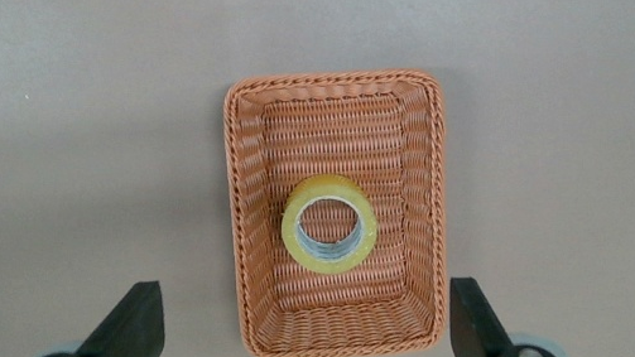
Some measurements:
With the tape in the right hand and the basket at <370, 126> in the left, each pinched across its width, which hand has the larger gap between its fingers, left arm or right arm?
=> left arm
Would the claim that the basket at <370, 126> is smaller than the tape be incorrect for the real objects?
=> yes
